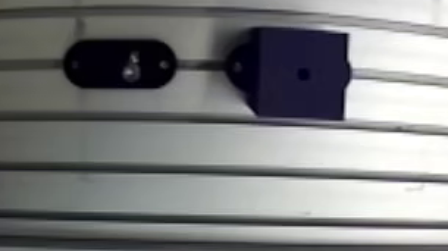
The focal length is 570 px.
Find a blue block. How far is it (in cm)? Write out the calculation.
Position in the image: (284, 85)
Edges: (286, 118), (289, 29)
Apparent size = √((289 - 286)² + (118 - 29)²) = 89 px
Actual size ≈ 7.4 cm
Distance = focal length · actual size / apparent size = 570 · 7.4 / 89 = 47.4 cm
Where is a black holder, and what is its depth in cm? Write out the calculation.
Position in the image: (94, 63)
Edges: (62, 63), (178, 63)
Apparent size = 178 - 62 = 116 px
Actual size ≈ 10.7 cm
Distance = focal length · actual size / apparent size = 570 · 10.7 / 116 = 52.6 cm
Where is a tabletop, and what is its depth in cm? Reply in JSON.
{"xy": [306, 175], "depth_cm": 54.7}
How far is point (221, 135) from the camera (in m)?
0.533
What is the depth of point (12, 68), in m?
0.516
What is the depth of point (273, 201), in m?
0.551
